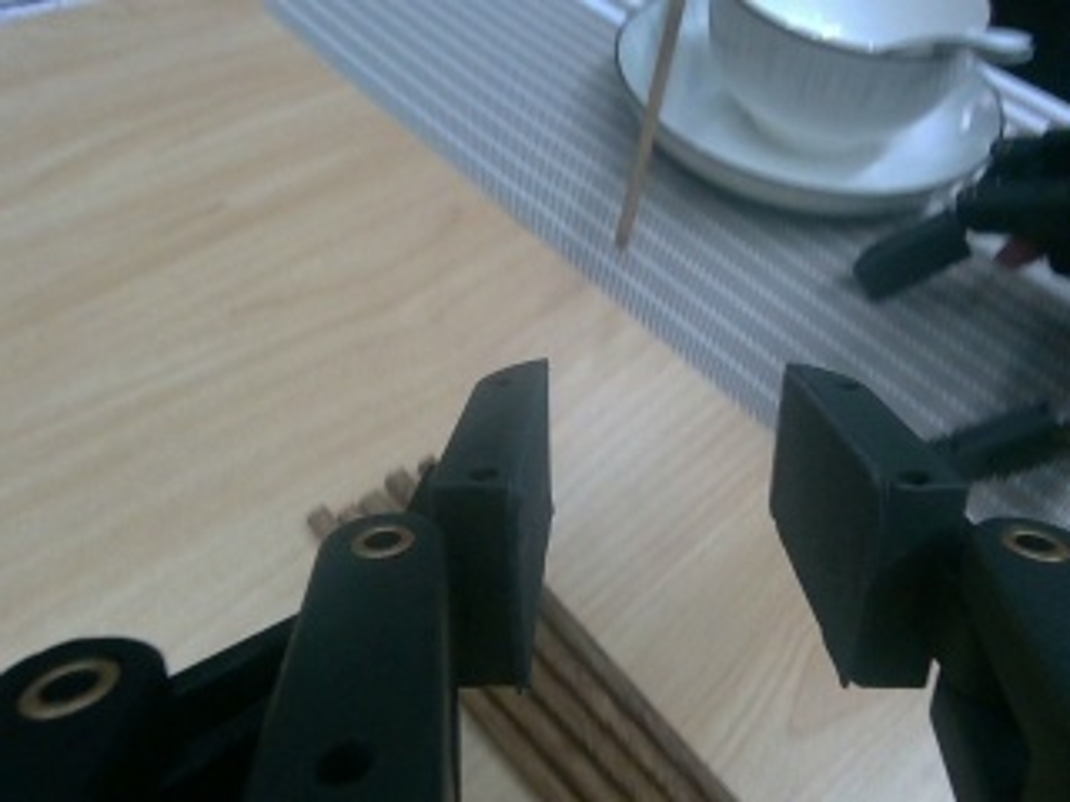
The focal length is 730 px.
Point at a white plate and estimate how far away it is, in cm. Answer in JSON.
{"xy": [804, 192], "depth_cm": 28.1}
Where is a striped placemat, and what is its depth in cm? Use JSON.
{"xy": [493, 75], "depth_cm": 36.2}
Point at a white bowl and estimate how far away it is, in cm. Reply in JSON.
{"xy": [830, 91], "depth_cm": 27.6}
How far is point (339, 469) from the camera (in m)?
0.226
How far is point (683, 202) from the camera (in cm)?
31.6
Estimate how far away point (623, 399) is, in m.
0.251
